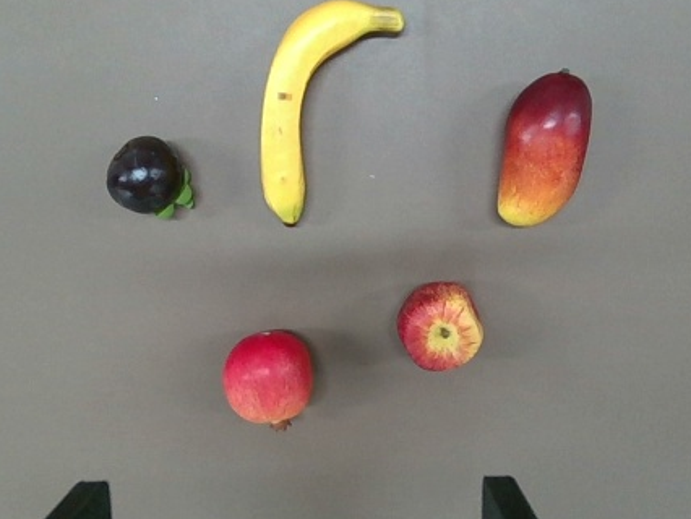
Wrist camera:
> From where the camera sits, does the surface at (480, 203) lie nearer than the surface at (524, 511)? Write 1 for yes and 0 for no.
0
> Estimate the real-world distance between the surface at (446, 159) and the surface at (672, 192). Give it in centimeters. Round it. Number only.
19
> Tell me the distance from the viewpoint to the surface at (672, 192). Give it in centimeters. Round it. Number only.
53
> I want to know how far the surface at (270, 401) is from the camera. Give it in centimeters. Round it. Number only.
52
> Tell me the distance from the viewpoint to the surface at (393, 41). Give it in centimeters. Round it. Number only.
51
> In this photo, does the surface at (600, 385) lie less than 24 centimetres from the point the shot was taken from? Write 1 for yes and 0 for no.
0
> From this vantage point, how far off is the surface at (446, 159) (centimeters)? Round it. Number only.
53
